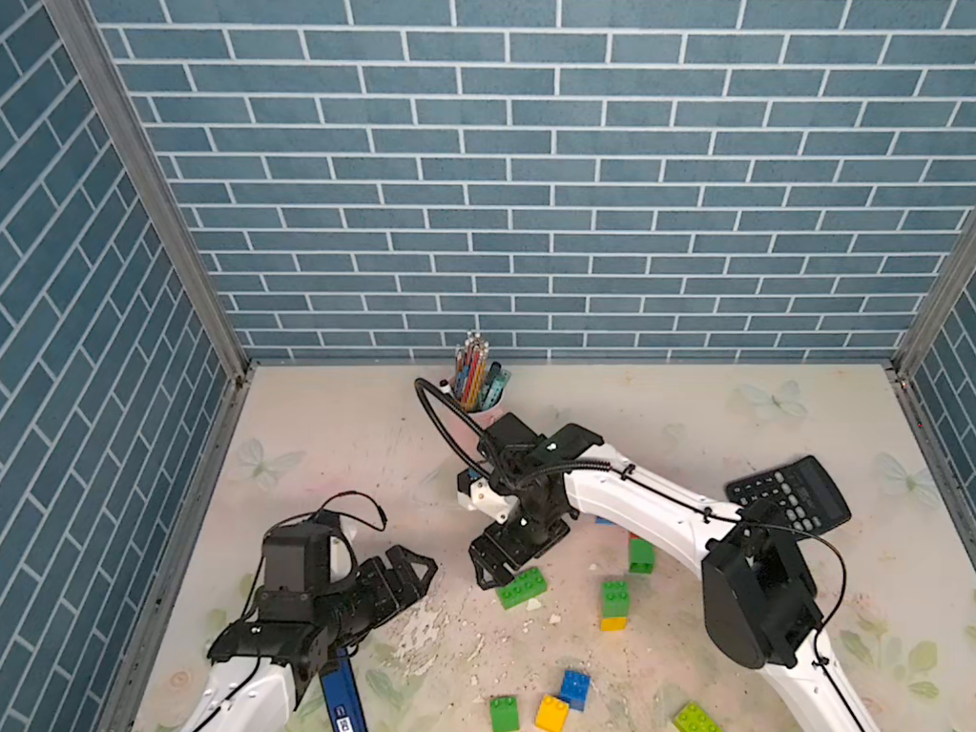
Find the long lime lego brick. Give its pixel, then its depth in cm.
(697, 724), 83.6 cm
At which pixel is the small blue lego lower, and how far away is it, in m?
(575, 686), 0.838 m
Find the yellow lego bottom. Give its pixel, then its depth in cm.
(551, 715), 83.7 cm
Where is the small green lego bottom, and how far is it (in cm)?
(504, 708), 83.8 cm
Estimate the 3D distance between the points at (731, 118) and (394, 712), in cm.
87.4
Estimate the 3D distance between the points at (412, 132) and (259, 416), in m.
0.53
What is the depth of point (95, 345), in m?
0.88
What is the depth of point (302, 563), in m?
0.66
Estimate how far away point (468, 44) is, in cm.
86.1
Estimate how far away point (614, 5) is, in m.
0.82
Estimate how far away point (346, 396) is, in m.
1.19
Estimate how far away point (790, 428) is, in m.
1.16
